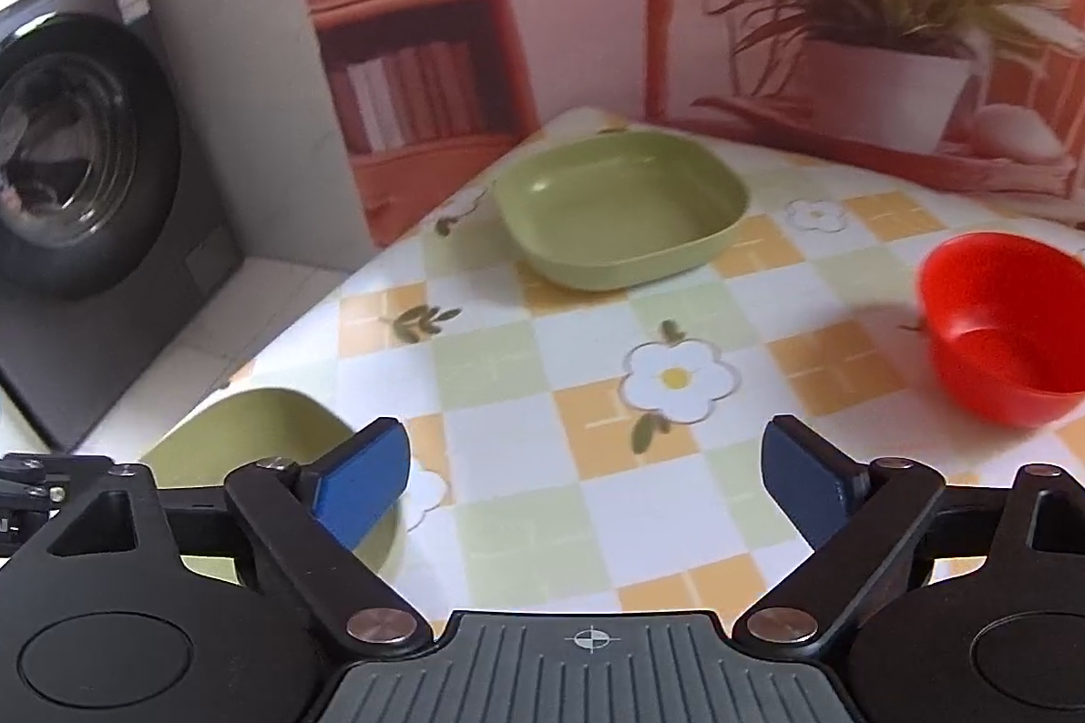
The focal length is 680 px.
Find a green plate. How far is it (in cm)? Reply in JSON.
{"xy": [607, 211], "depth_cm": 46.1}
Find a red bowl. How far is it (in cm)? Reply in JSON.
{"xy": [1027, 330], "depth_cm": 31.3}
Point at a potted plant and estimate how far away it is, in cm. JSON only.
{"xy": [900, 6], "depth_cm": 46.6}
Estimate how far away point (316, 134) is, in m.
1.134
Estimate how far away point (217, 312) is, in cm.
126.0
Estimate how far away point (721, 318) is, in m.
0.369
